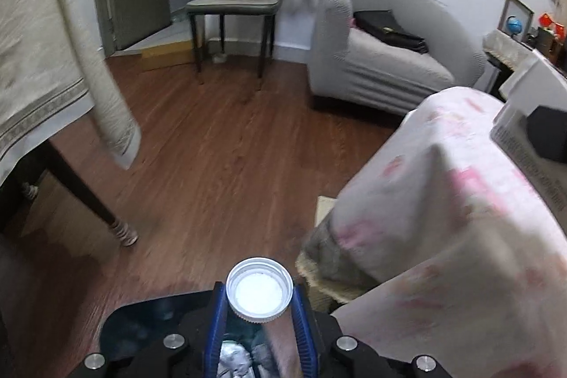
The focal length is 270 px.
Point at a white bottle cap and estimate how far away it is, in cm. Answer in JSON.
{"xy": [260, 295], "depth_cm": 12.7}
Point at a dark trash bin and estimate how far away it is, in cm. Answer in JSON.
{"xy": [156, 318], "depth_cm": 37.5}
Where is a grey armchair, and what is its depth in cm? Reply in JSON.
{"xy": [384, 59], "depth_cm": 78.7}
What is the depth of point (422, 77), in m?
0.795
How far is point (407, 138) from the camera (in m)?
0.226
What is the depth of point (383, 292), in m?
0.201
